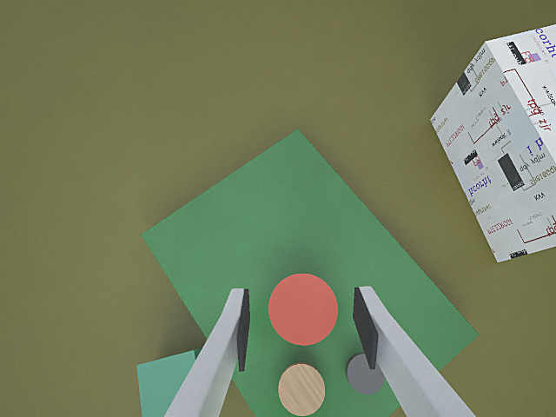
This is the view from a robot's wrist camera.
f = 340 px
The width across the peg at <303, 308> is 1.5 inches.
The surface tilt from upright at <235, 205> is 90°.
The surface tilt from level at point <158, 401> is 0°.
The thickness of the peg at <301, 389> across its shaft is 1.0 inches.
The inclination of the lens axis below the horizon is 72°.
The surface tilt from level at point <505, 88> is 90°.
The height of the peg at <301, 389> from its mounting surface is 0.3 inches.
